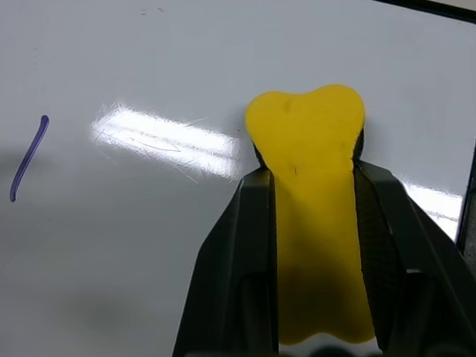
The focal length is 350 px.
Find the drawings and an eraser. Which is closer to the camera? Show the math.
Drawings: pixel (26, 157), depth ≈ 12.1 cm
Eraser: pixel (309, 163), depth ≈ 9.9 cm
Compare the depths: 9.9 < 12.1
Answer: eraser
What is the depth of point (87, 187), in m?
0.118
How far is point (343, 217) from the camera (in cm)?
9.5
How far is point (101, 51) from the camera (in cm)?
13.0
